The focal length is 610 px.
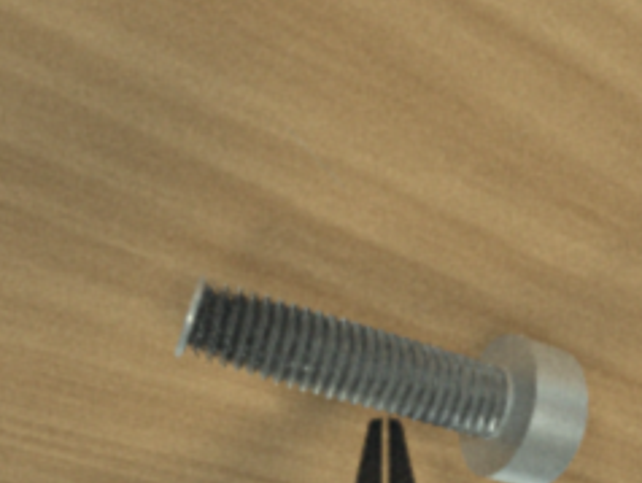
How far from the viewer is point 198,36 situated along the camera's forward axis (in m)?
0.10

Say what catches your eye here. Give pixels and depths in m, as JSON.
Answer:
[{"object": "bolt", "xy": [446, 389], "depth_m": 0.112}]

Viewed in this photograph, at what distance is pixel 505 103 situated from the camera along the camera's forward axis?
9.9 centimetres

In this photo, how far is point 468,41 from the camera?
0.307 ft

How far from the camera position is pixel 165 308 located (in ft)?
0.44

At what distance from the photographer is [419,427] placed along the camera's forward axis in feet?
0.50

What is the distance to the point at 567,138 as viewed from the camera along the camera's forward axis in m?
0.10

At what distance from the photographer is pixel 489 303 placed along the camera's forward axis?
4.93 inches

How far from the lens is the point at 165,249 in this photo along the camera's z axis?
12.3 centimetres
